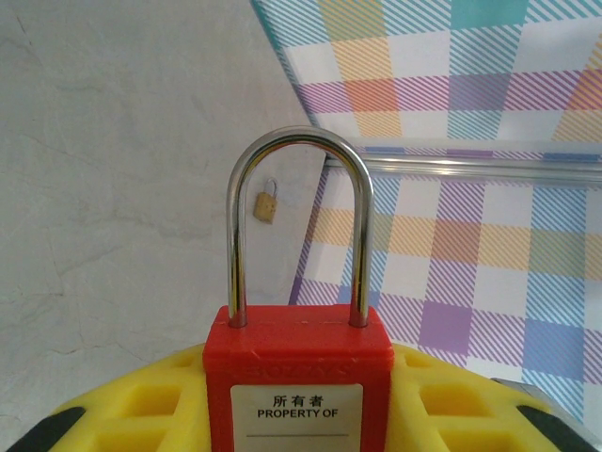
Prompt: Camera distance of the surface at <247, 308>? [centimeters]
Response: 9.0 cm

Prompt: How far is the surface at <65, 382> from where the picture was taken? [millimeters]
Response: 313 mm

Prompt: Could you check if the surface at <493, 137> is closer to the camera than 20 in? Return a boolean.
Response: False

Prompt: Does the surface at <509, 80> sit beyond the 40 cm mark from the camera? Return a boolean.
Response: True

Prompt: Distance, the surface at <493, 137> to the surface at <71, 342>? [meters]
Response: 0.734 m

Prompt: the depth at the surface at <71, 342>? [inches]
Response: 12.4 in

